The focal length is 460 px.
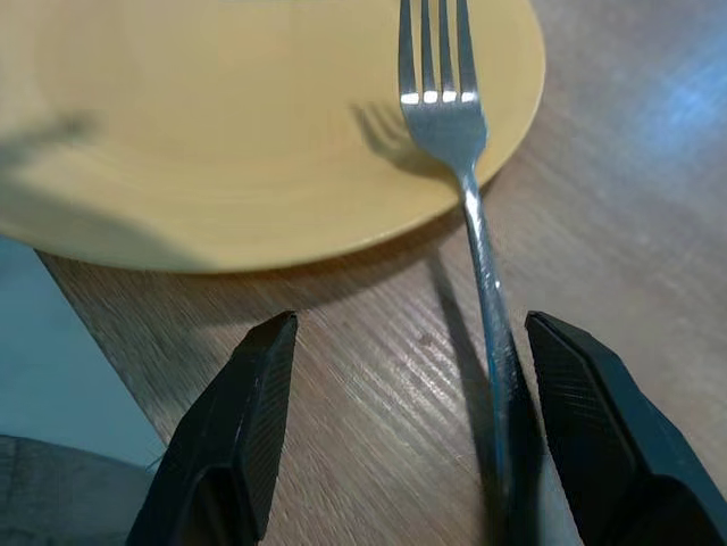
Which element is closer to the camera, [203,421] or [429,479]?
[203,421]

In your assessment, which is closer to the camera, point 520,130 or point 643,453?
point 643,453

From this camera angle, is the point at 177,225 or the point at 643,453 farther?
the point at 177,225

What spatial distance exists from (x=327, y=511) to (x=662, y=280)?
0.11 meters

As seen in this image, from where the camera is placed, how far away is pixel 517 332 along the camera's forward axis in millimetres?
115

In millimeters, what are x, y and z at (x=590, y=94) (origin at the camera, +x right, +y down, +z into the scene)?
(84, -64, 170)

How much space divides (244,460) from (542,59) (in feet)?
0.47

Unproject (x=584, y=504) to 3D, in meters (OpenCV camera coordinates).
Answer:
(0.037, 0.040, 0.077)

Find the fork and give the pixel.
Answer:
(461, 172)

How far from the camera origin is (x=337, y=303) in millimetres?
121

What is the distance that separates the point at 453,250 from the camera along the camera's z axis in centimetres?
13.1

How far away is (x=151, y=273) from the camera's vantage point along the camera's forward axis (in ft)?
0.40

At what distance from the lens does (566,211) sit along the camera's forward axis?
0.14 m

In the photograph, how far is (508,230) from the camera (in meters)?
0.13

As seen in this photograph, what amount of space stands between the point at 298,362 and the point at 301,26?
0.13m

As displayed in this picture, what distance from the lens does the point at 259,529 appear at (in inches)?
2.93

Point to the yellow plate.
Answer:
(172, 137)

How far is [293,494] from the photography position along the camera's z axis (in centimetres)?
9.8

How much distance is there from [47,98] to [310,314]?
105mm
